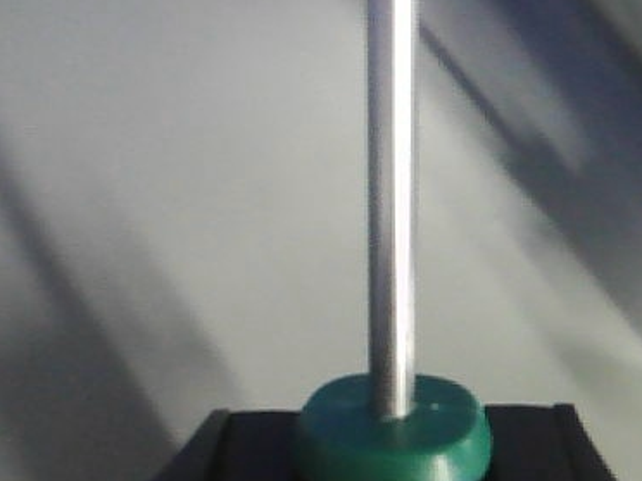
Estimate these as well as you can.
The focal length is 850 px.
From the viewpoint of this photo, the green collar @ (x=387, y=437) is 10.1 centimeters away.
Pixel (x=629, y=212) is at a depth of 27.3 centimeters.
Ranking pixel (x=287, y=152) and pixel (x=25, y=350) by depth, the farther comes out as pixel (x=287, y=152).
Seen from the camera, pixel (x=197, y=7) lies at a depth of 23.9 centimeters.
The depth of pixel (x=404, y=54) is 9.7 centimeters.
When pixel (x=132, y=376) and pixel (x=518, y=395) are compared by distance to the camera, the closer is pixel (x=132, y=376).
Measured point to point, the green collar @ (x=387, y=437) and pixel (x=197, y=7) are 16.9 centimeters apart.
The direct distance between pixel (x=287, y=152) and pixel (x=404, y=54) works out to 13.5 centimeters.
